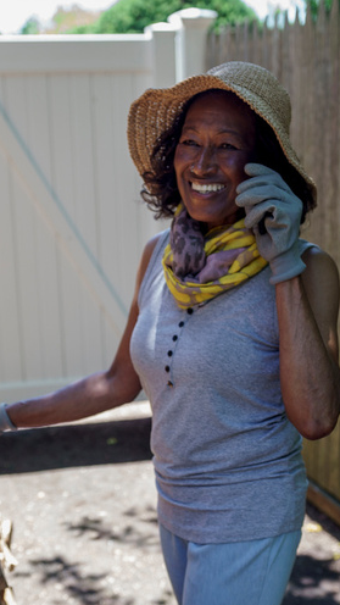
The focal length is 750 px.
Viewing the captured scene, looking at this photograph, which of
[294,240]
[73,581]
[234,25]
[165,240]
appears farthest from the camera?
[234,25]

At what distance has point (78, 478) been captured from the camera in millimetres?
4726

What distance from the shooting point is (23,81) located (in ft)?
16.3

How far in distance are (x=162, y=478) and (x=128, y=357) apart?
0.44 meters

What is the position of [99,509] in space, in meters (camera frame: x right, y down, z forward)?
(-0.41, 1.20, 4.30)

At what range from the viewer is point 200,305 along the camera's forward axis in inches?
72.3

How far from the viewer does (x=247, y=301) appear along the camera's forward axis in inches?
70.2

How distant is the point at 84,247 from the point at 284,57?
1819mm

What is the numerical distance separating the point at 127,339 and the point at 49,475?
9.25ft

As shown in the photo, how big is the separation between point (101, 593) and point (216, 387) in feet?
6.77

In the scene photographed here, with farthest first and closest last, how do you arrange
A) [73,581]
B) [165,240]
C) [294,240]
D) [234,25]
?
1. [234,25]
2. [73,581]
3. [165,240]
4. [294,240]

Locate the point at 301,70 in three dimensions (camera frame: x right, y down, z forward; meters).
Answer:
(0.73, -1.28, 4.18)

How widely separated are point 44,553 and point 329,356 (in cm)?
260

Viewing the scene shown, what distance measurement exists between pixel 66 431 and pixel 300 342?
13.7ft

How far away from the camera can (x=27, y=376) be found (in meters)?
5.20

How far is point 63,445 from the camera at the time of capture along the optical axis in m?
5.30

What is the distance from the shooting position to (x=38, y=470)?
488 centimetres

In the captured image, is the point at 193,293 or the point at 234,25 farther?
the point at 234,25

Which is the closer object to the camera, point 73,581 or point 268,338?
point 268,338

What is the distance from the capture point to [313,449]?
14.3 feet

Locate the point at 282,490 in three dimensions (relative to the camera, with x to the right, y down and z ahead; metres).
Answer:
(0.26, 0.44, 1.75)

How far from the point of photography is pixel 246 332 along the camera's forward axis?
1757 millimetres
